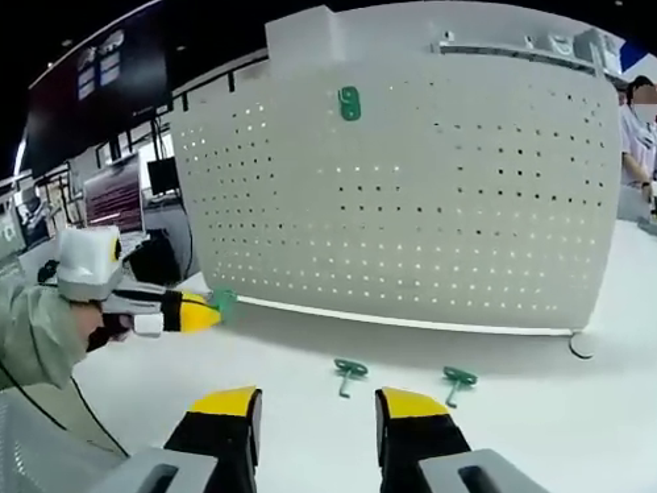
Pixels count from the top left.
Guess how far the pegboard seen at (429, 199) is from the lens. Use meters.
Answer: 0.324 m
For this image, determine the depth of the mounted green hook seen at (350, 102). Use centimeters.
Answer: 31.1 cm
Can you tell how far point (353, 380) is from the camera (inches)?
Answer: 12.3 in
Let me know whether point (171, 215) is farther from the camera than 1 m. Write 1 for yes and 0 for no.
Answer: 1
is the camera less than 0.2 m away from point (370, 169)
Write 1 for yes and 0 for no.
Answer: 0
